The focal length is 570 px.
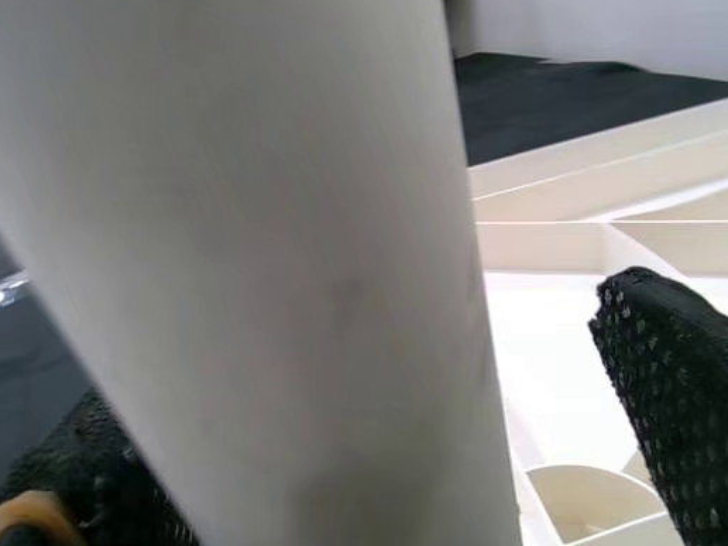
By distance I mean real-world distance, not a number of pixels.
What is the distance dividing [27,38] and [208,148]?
2.2cm

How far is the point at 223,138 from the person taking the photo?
4.3 centimetres

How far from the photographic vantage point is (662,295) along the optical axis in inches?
3.26

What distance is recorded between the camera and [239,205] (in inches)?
1.79

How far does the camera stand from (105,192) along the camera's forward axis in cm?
4.9

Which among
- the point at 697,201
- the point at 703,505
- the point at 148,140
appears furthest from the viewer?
the point at 697,201

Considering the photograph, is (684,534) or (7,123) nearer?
(7,123)

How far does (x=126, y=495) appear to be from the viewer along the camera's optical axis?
0.208ft

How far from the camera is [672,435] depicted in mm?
74

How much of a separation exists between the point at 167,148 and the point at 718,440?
0.219 feet

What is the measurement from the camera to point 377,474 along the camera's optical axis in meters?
0.060

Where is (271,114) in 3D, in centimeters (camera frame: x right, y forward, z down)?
(-0.7, 4.4, -1.2)

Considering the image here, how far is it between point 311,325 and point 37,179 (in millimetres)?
27

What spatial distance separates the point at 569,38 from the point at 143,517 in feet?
2.752

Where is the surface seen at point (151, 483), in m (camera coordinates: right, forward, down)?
(-0.024, 0.066, 0.024)

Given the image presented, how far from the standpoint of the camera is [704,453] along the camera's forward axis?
0.068 m

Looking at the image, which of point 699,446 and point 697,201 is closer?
point 699,446

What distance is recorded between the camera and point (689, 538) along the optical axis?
0.072m

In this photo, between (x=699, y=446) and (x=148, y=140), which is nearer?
(x=148, y=140)

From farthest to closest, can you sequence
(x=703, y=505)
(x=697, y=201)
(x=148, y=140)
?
(x=697, y=201), (x=703, y=505), (x=148, y=140)

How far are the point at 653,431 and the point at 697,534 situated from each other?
0.014m

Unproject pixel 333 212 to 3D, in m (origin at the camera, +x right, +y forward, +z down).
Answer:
(-0.002, 0.049, -0.005)

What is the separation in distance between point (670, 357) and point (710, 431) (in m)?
0.012
